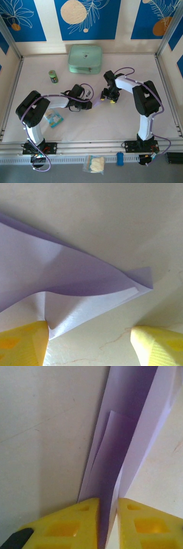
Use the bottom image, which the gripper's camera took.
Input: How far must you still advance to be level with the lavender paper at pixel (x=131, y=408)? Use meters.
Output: I'd say 0.028 m.
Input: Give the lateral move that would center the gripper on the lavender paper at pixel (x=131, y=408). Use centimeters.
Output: Estimate: 1.2 cm right.
